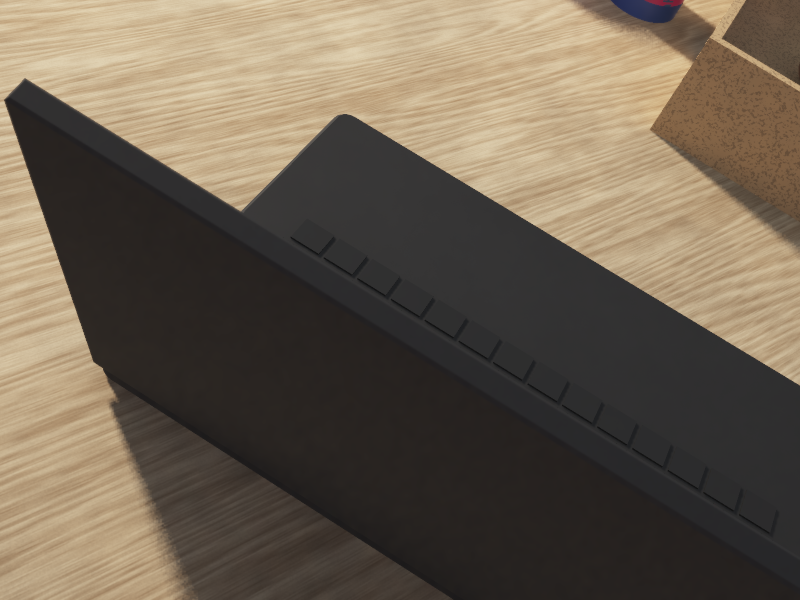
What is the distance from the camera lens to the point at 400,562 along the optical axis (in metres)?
0.432

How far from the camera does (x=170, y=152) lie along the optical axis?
1.771 feet

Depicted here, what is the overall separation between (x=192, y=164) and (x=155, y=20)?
0.112 meters

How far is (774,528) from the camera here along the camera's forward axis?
19.43 inches

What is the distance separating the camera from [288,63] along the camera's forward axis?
0.613m

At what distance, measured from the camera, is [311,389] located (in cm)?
31.6

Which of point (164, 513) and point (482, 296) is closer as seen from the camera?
point (164, 513)

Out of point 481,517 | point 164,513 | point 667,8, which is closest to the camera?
point 481,517

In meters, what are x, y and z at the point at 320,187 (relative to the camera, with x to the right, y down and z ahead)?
(-0.040, -0.057, 0.540)

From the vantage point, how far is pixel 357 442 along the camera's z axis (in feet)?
1.093

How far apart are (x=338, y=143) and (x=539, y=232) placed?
11.7 cm

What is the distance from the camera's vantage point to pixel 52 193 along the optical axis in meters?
0.299

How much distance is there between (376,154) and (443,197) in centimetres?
4.3

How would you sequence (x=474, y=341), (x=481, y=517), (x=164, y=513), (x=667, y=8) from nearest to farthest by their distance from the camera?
1. (x=481, y=517)
2. (x=164, y=513)
3. (x=474, y=341)
4. (x=667, y=8)

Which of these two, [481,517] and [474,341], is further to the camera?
[474,341]

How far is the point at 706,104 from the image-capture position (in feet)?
2.150

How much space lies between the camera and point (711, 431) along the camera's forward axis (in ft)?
1.704

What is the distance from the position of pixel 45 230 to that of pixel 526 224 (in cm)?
24.6

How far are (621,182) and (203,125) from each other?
25.1 cm

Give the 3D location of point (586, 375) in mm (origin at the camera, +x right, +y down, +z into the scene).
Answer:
(91, 37, 517)

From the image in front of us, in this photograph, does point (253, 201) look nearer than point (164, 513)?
No

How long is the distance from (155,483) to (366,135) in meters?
0.236

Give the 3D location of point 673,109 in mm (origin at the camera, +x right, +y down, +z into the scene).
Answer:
(172, -120, 668)
